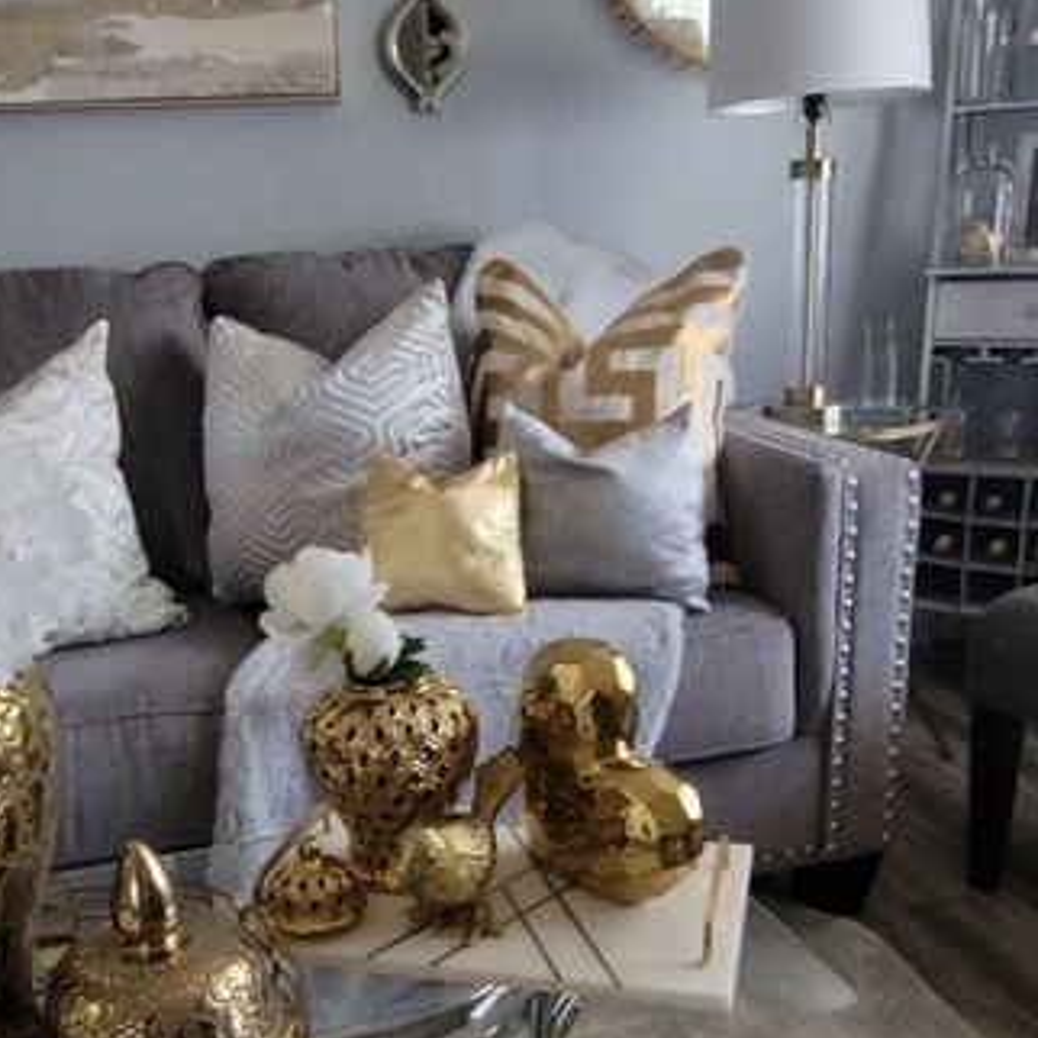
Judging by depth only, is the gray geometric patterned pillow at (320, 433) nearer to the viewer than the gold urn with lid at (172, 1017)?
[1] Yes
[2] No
[2] No
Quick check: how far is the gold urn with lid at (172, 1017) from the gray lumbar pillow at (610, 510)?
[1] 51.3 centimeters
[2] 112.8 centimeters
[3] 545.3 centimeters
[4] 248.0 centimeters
[2] 112.8 centimeters
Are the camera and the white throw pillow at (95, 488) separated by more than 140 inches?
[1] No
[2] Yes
[1] No
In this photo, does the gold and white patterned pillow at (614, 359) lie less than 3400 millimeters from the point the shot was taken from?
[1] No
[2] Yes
[2] Yes
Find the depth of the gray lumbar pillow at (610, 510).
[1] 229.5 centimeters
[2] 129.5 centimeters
[1] 229.5 centimeters
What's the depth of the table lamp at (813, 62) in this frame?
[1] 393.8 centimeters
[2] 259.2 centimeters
[2] 259.2 centimeters
